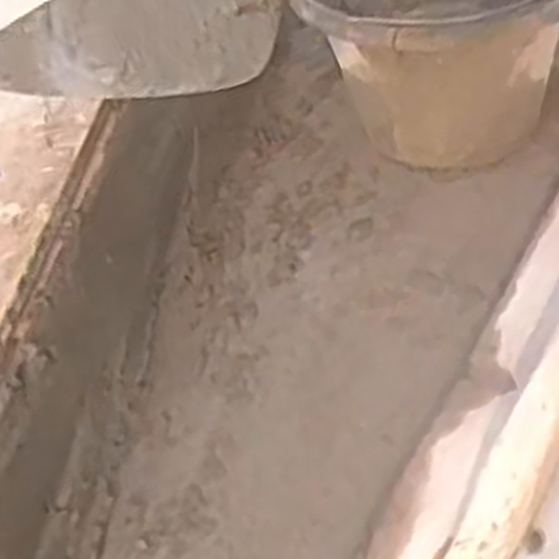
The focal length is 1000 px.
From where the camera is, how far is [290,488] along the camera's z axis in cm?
68.0

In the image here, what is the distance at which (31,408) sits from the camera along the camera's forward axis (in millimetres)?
618

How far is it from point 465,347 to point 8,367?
0.317m

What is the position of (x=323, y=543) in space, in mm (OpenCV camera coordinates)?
(29, 158, 649)

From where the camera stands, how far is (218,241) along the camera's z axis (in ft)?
2.802

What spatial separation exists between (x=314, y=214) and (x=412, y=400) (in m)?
0.217

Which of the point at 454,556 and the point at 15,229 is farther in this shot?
the point at 15,229

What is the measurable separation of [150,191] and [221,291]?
9.7cm

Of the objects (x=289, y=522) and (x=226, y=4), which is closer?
(x=226, y=4)

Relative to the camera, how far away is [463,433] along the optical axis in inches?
26.07

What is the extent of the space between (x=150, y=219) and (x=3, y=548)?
0.300m

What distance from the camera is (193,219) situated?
2.833ft

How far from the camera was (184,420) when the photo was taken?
736 mm

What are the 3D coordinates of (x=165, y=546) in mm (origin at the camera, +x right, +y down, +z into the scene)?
(-66, 160, 669)

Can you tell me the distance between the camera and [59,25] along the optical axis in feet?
1.778

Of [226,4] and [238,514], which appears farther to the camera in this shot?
[238,514]

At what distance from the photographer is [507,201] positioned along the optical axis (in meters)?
0.838

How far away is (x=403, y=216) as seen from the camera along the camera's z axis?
0.842 m

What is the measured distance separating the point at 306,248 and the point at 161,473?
224 millimetres

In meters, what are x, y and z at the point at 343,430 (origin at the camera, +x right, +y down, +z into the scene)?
(0.045, 0.101, 0.708)

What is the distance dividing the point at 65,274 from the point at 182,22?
18.2 cm
